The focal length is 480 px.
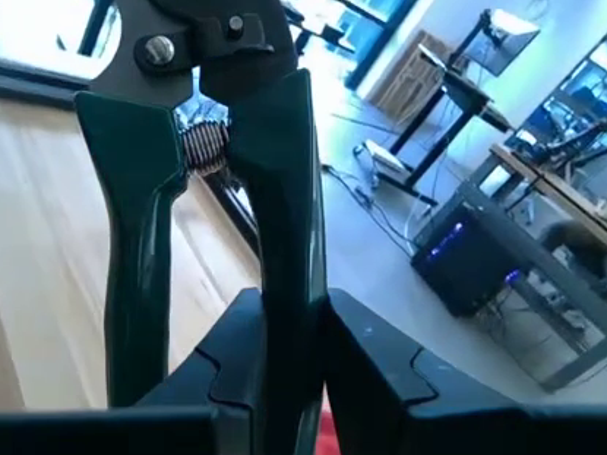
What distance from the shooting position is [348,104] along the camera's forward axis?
5380mm

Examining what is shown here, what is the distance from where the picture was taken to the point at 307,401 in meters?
0.094

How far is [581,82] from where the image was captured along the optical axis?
480.0 cm

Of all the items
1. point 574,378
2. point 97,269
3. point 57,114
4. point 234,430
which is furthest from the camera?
point 574,378

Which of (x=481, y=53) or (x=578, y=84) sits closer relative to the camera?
(x=481, y=53)

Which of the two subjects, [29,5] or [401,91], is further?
[401,91]

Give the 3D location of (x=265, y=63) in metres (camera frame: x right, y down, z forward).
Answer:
(-0.009, -0.037, 0.106)

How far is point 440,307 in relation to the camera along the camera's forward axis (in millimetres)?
2969

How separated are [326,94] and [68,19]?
9.706 ft

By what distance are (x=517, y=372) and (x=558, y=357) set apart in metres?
0.528

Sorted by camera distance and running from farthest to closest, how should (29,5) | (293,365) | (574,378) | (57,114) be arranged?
(574,378) → (29,5) → (57,114) → (293,365)

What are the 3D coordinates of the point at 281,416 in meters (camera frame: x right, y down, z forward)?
(-0.004, 0.037, 0.092)

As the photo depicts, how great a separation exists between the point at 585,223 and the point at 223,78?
3.135 meters

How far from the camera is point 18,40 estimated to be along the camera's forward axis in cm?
66.0

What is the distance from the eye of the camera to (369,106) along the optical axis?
572.5 cm

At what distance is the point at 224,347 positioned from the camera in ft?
0.244

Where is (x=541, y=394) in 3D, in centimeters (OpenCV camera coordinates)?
(140.7, 99.2, 295.7)

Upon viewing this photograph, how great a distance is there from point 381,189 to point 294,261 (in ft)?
12.736

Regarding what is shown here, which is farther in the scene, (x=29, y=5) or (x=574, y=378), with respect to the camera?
(x=574, y=378)

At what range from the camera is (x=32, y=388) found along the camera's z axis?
32.5cm

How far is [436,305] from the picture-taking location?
297.3cm

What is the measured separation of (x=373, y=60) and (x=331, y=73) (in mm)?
521

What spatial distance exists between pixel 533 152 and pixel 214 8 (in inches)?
140.69
